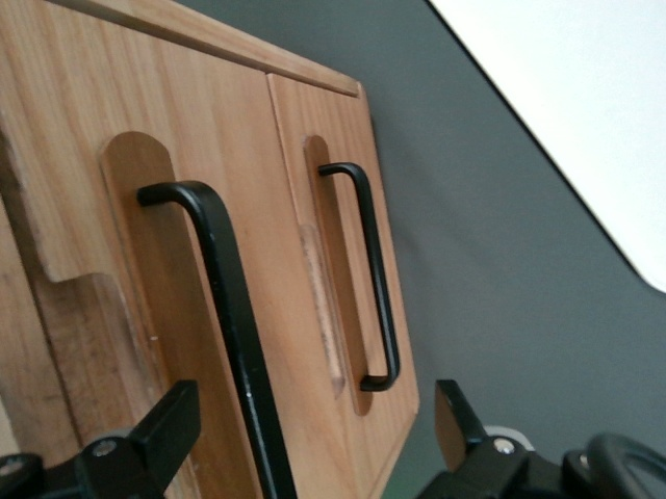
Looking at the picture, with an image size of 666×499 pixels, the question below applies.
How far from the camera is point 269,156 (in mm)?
237

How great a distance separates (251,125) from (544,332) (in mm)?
309

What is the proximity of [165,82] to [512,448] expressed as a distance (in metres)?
0.184

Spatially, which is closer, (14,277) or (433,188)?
(14,277)

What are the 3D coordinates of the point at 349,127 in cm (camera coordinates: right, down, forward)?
(1.0, -10.6, 34.5)

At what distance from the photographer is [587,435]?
1.194ft

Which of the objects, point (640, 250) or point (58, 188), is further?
point (640, 250)

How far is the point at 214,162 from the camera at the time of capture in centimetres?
19.5

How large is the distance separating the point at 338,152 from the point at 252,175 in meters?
0.117

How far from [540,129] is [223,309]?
299 millimetres

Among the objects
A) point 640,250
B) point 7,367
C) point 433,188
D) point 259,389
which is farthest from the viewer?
point 433,188

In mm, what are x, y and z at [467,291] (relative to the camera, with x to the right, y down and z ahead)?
(125, 40, 385)

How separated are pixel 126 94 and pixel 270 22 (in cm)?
31.5

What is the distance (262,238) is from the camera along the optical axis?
0.223 metres

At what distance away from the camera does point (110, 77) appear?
149mm

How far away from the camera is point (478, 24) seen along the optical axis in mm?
327

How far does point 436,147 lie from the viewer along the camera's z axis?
36.8 cm

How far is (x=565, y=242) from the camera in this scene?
13.28 inches

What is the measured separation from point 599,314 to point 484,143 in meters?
0.176

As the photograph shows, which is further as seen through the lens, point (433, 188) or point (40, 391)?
point (433, 188)

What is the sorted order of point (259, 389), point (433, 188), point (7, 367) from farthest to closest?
1. point (433, 188)
2. point (259, 389)
3. point (7, 367)

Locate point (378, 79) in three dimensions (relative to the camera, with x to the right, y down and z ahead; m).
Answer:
(0.038, -0.162, 0.378)

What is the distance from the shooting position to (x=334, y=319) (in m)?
0.286
